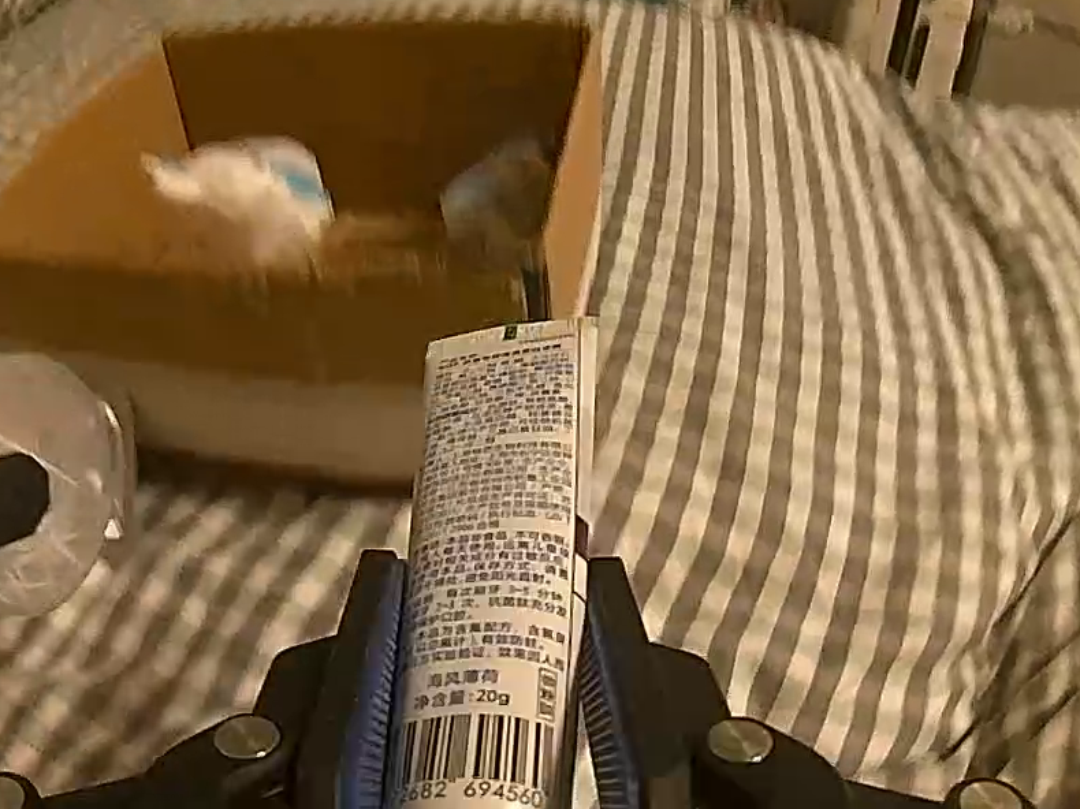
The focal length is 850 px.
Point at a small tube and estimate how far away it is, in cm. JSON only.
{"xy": [479, 772], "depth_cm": 8.4}
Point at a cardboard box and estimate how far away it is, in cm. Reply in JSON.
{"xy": [297, 372], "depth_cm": 25.8}
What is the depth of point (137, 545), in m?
0.292
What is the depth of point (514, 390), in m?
0.127
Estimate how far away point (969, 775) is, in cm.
22.2
